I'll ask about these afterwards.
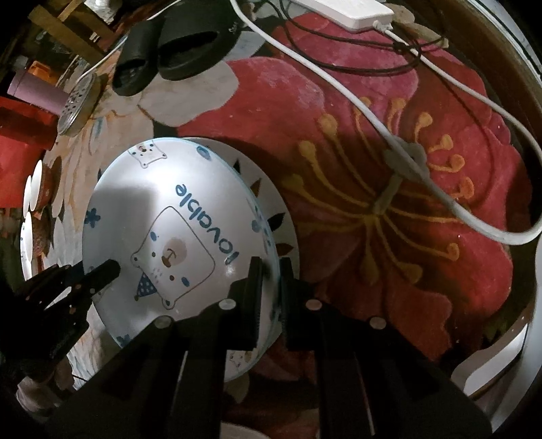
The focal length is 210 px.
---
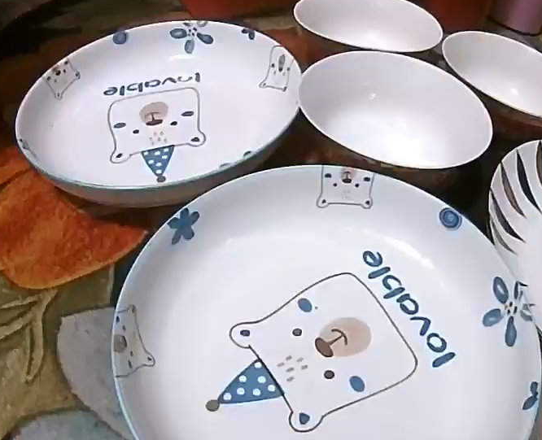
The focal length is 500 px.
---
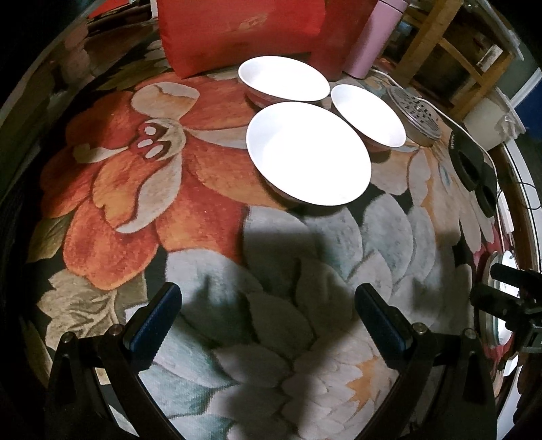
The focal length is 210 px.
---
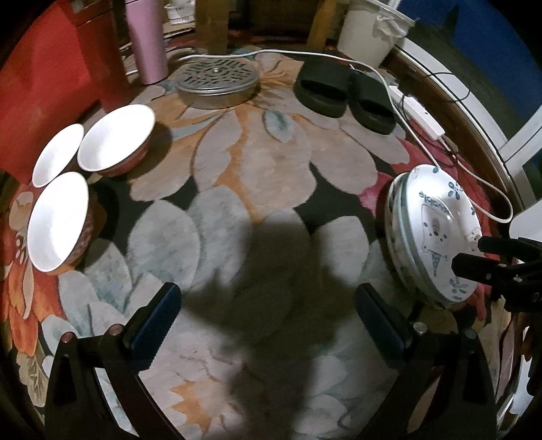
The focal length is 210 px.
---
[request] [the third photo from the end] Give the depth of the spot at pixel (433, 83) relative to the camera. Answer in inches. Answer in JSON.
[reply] {"result_in": 12.0}
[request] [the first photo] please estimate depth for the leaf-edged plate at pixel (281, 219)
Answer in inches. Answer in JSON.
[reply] {"result_in": 5.2}
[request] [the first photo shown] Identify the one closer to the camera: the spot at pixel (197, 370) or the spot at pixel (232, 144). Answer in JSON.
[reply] {"result": "spot at pixel (197, 370)"}
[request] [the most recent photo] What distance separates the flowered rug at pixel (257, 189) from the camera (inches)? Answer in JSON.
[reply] {"result_in": 9.0}
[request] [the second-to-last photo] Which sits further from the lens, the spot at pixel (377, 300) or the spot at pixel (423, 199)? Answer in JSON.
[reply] {"result": "spot at pixel (423, 199)"}
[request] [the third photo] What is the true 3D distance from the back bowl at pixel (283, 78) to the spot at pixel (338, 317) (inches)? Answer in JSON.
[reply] {"result_in": 11.4}
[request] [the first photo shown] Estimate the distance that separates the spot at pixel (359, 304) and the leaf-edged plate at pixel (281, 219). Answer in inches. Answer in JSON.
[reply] {"result_in": 3.7}
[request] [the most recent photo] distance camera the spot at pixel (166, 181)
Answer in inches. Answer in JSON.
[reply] {"result_in": 8.5}
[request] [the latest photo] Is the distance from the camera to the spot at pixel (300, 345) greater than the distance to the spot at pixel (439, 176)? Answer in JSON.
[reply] {"result": false}
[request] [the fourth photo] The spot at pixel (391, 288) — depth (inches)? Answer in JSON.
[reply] {"result_in": 8.2}
